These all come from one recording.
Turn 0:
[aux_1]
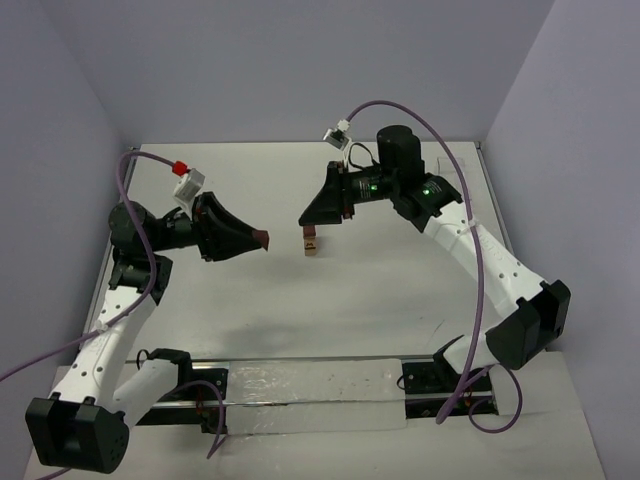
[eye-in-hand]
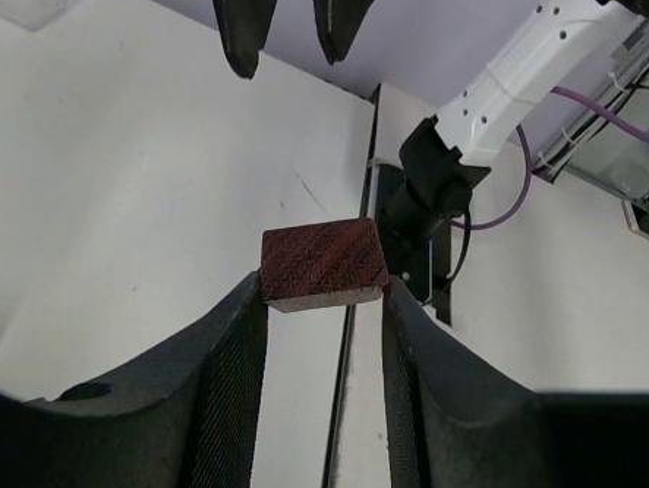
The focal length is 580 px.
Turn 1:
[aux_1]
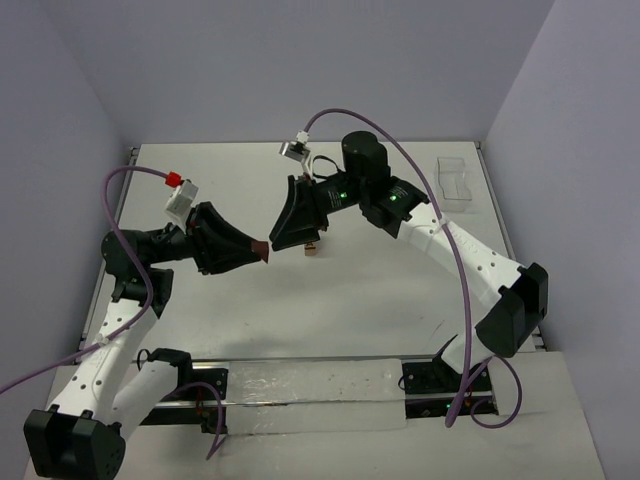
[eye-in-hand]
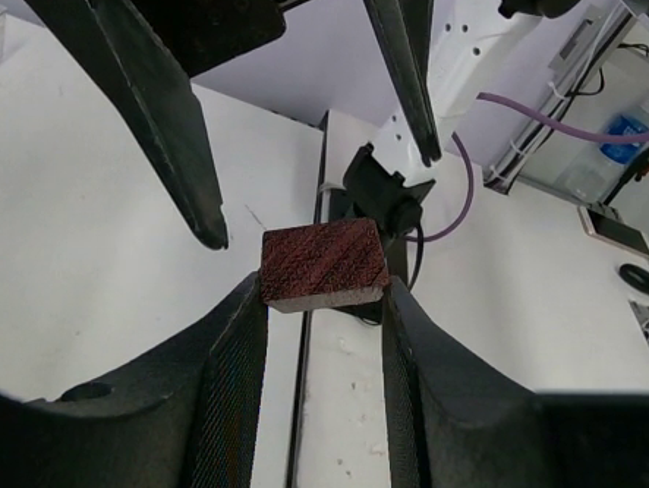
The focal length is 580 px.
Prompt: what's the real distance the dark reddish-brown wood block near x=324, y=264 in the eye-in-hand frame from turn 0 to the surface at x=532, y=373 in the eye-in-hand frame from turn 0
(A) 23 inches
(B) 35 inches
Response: A

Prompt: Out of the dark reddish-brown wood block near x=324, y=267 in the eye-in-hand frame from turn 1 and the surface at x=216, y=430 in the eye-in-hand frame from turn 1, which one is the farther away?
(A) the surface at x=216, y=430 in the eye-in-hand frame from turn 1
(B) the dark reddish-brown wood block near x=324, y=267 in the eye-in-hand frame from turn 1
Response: B

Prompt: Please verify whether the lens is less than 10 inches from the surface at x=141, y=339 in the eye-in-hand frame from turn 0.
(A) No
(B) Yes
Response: A

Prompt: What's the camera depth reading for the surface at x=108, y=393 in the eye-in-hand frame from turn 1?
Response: 3 inches

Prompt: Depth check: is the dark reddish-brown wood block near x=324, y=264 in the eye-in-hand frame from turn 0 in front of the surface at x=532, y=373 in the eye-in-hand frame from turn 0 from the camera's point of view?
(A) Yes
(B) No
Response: A

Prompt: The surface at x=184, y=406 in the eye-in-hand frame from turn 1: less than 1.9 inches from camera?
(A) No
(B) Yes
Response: A

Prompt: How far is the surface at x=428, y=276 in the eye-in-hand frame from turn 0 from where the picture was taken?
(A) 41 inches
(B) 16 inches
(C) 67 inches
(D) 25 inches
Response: D

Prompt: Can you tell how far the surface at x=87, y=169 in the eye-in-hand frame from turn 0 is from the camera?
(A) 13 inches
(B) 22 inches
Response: B

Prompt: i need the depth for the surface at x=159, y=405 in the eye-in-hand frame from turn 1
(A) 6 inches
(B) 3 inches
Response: B

